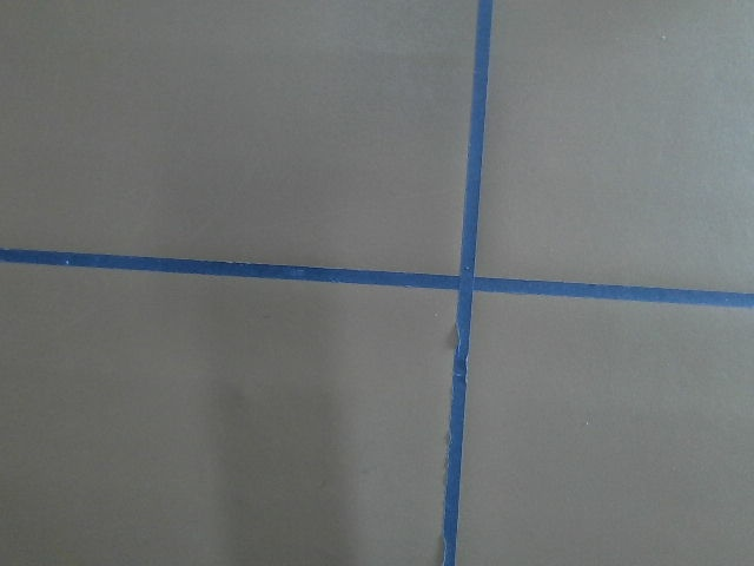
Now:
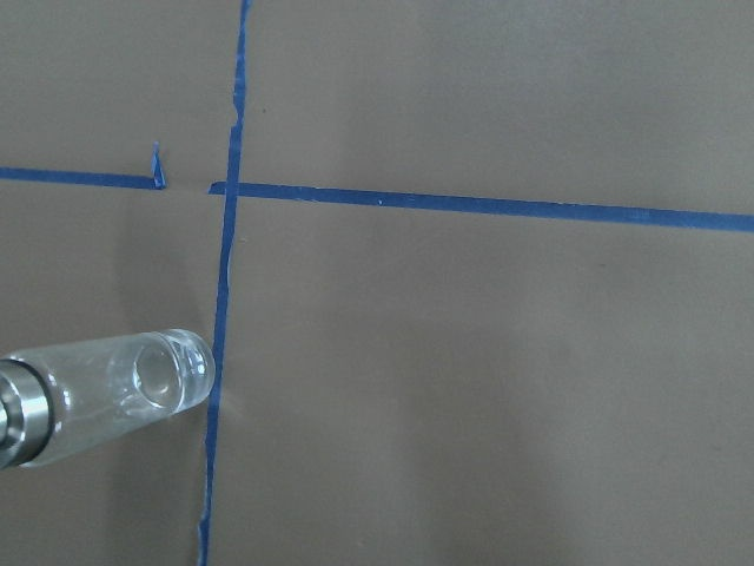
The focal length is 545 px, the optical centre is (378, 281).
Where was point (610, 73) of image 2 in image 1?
[268, 149]
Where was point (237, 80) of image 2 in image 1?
out of view
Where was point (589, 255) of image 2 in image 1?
[256, 308]
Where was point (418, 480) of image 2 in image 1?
[112, 526]
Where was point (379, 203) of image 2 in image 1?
[67, 263]
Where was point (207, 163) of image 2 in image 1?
out of view
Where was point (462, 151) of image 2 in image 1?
[143, 215]
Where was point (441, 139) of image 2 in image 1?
[123, 203]
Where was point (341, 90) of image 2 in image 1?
[27, 154]
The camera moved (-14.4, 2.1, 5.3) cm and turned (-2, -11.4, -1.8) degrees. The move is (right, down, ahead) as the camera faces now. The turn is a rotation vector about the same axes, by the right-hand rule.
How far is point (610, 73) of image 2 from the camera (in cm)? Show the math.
In image 1: (268, 149)
Lens distortion: small
Without the rotation = (268, 149) rotated by (2, 11.4, 1.8) degrees = (382, 130)
Parallax in x = 382 - 610 = -228 px
Pixels from centre = 382 - 378 = 4 px
Depth = (focal length × move right - pixels from centre × move ahead) / parallax = (545 × (-14.4) - 4 × 5.3) / (-228) = (-7848 - 21.2) / (-228) = -7869.2 / (-228) = 34.5 cm
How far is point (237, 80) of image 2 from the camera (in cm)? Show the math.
In image 1: out of view, so can't triangulate
Depth by eye ≈ 40.2 cm
